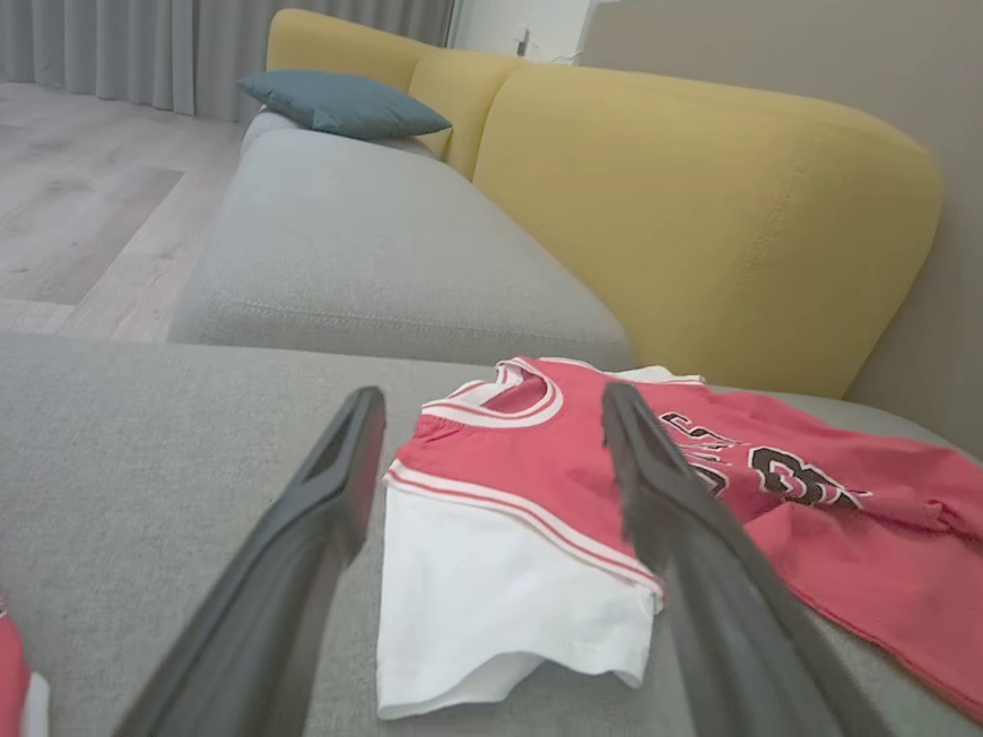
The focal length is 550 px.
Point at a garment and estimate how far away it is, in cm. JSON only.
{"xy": [878, 518], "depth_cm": 36.3}
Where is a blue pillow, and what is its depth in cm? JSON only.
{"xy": [346, 105], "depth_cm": 153.4}
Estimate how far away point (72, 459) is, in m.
0.27
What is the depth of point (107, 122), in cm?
250.4
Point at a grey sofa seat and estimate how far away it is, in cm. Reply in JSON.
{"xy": [366, 260], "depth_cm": 66.5}
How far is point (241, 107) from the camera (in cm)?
320.6
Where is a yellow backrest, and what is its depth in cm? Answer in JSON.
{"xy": [732, 204], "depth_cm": 67.0}
